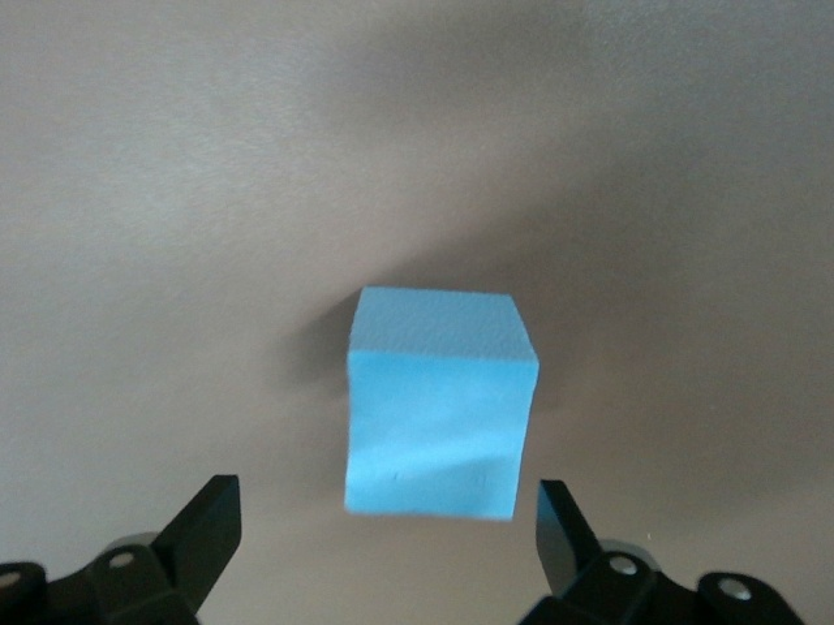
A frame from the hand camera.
How much should the claw move across and up or down to aim at the blue block @ (442, 404)? 0.7 inches to the right, 1.5 inches up
